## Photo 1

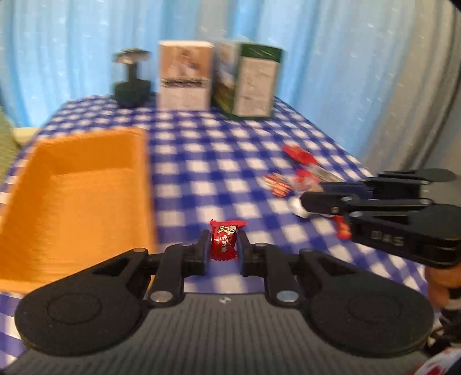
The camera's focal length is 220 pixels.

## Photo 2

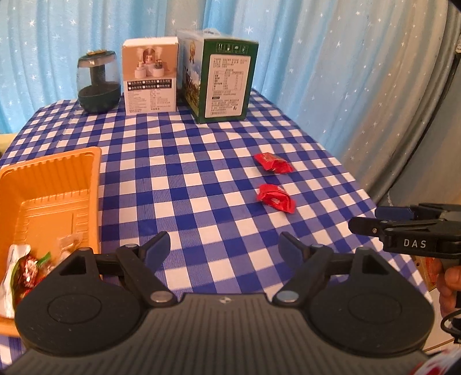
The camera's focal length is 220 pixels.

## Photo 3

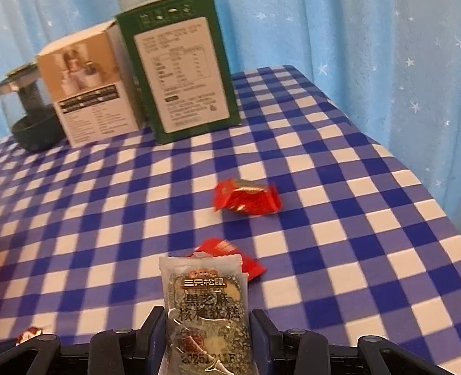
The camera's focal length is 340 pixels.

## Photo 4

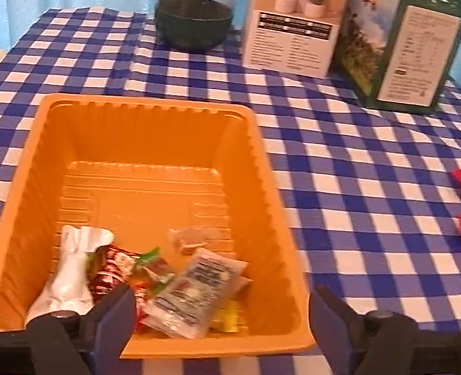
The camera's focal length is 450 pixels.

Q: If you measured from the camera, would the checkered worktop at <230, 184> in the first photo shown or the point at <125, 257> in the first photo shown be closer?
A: the point at <125, 257> in the first photo shown
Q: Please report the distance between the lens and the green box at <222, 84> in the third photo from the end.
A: about 44.2 centimeters
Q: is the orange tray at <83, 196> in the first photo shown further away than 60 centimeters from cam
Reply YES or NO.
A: NO
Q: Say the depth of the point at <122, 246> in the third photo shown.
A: about 34.7 centimeters
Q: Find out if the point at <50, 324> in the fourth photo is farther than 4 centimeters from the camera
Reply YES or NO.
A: YES
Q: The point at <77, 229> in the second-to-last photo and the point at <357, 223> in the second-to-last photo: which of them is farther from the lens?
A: the point at <77, 229> in the second-to-last photo
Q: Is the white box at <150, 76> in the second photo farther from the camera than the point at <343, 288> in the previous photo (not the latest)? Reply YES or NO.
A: YES
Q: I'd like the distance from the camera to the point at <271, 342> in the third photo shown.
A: about 9.4 centimeters
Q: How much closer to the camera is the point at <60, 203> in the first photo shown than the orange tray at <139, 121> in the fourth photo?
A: 17.3 centimeters
